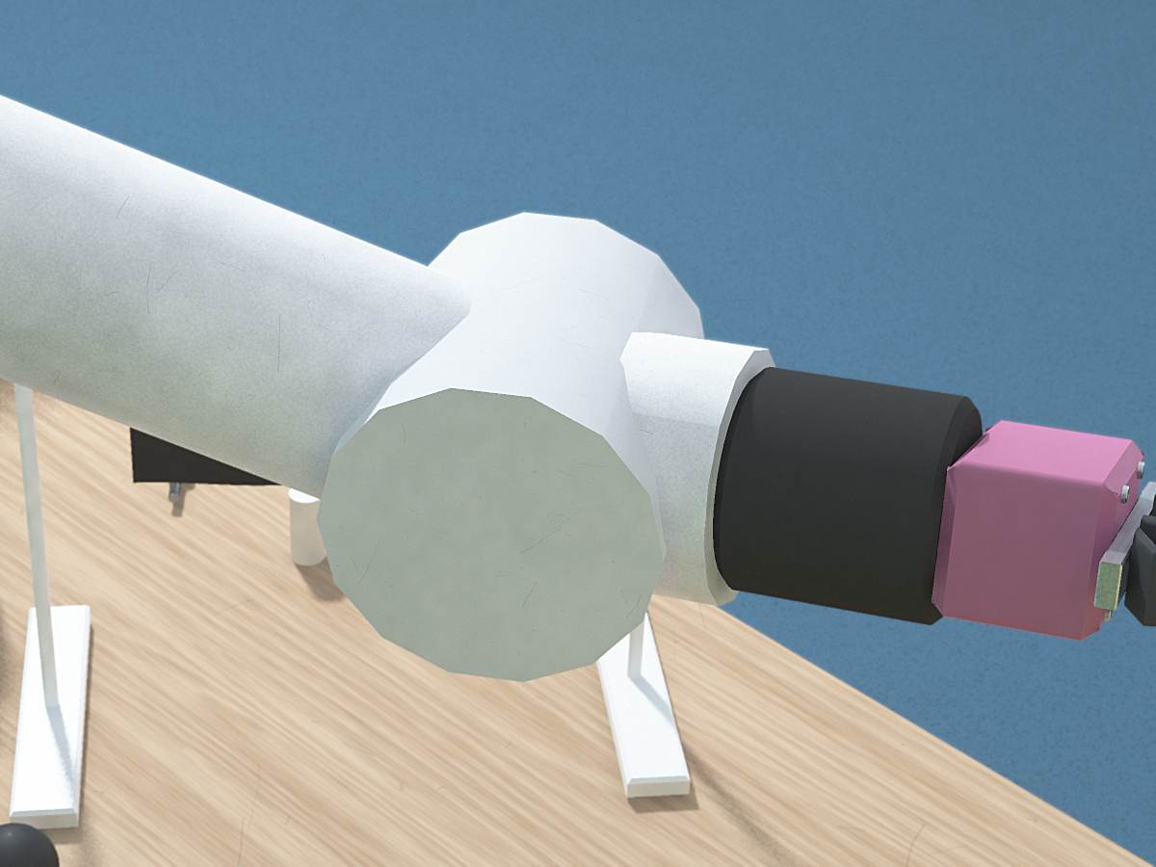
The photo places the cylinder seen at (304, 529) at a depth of 1.30 m.
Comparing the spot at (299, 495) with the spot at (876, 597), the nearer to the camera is the spot at (876, 597).
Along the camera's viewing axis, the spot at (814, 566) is 0.69 m out.
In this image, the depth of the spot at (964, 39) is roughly 3.55 m.
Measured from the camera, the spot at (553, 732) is 1.20 m away.
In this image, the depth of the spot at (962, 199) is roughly 3.11 m.
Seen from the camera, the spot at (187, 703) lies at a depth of 1.21 m.
